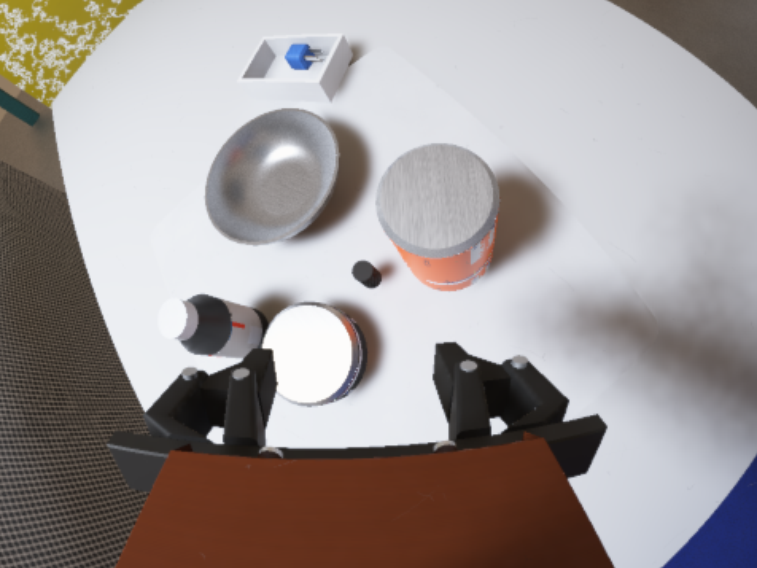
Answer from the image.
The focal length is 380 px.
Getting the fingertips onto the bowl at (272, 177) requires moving 8 cm left, 3 cm up and 29 cm forward.
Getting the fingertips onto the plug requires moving 5 cm left, 17 cm up and 35 cm forward.
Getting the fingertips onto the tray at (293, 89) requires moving 6 cm left, 12 cm up and 33 cm forward.
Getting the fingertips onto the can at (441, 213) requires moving 5 cm right, 3 cm up and 11 cm forward.
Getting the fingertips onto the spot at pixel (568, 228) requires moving 18 cm right, 0 cm up and 18 cm forward.
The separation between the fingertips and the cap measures 18 cm.
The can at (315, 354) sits 18 cm from the gripper's fingertips.
